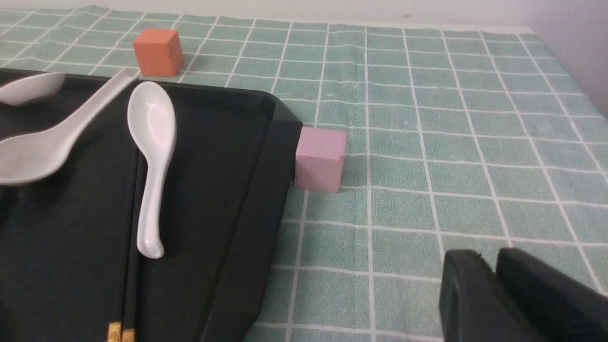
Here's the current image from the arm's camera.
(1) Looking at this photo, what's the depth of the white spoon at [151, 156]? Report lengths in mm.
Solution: 316 mm
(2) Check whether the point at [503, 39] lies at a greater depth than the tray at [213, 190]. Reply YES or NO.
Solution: YES
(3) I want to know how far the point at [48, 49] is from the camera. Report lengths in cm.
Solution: 46.6 cm
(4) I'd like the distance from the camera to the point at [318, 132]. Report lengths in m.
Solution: 0.325 m
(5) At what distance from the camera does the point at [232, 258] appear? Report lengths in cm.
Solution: 24.7 cm
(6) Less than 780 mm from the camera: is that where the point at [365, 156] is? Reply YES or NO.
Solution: YES
